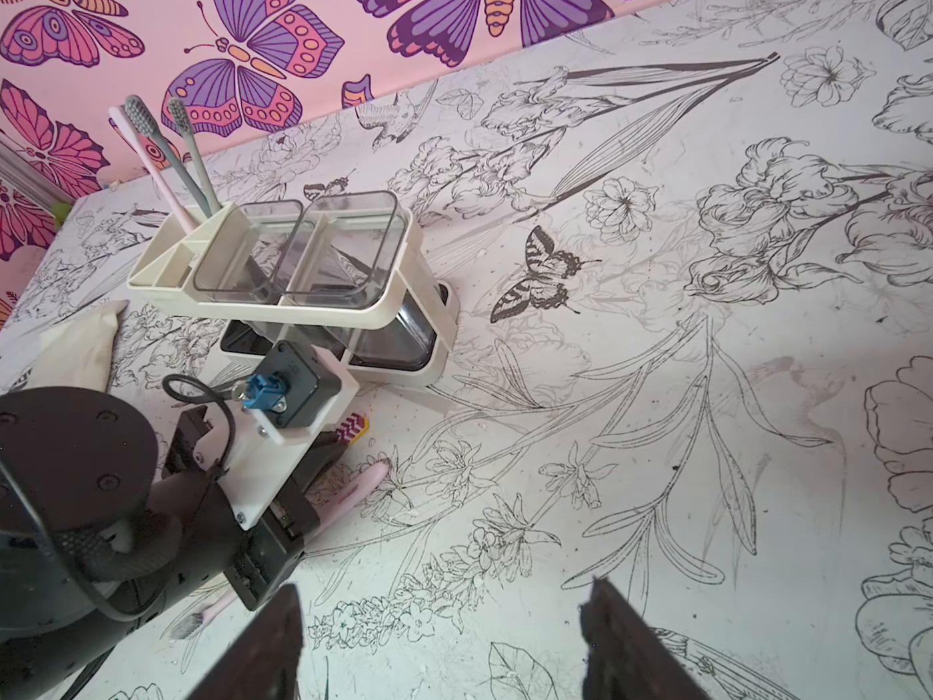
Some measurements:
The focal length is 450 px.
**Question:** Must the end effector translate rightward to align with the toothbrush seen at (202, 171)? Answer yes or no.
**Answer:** no

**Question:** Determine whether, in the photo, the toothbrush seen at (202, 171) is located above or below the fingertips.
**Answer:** above

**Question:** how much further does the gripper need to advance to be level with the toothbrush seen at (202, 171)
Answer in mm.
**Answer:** approximately 294 millimetres

